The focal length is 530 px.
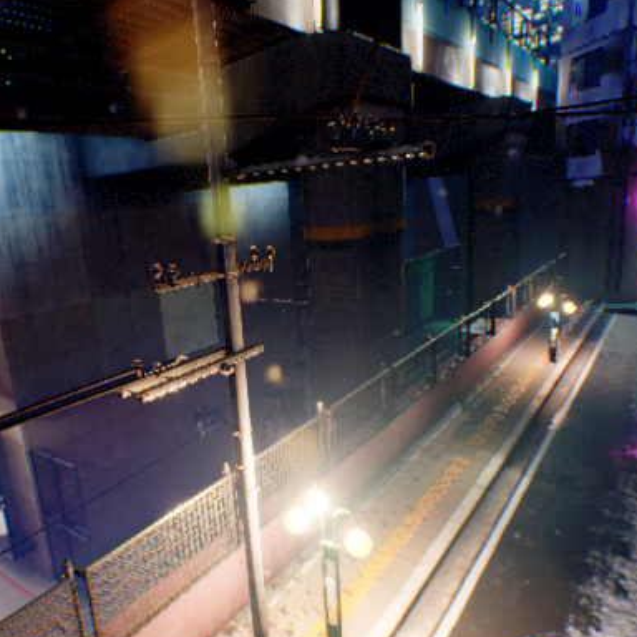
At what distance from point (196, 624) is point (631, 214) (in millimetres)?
26233

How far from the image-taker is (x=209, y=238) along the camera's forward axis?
22.2 meters

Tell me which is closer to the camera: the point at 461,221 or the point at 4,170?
the point at 4,170

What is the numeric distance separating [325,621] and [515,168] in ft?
74.1

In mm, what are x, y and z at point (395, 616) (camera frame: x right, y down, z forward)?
(1058, 4240, 7533)

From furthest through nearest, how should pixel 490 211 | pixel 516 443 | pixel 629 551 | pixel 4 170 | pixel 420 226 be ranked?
pixel 420 226 → pixel 490 211 → pixel 4 170 → pixel 516 443 → pixel 629 551

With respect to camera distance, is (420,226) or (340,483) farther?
(420,226)

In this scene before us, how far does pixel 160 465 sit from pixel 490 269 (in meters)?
16.9

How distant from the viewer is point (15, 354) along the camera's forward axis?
15.3 meters

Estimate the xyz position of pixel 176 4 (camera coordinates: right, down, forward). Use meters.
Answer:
(-2.71, -5.89, 9.97)

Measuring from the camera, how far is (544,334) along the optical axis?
21819 mm

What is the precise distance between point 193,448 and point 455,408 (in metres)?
12.1

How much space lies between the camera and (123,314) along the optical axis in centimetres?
1866

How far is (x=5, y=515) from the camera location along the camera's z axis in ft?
51.7

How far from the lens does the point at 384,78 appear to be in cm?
1344

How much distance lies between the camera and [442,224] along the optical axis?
58.8m

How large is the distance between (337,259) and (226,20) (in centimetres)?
576

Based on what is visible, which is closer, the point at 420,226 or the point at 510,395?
the point at 510,395

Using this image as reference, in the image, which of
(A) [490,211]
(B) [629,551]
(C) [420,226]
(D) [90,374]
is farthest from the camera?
(C) [420,226]

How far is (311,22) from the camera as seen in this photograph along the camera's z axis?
12099 mm

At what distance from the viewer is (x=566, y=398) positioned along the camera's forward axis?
1580 centimetres

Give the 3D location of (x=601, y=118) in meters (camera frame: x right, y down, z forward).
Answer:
(12.68, -9.04, 26.11)

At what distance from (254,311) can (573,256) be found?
1675cm
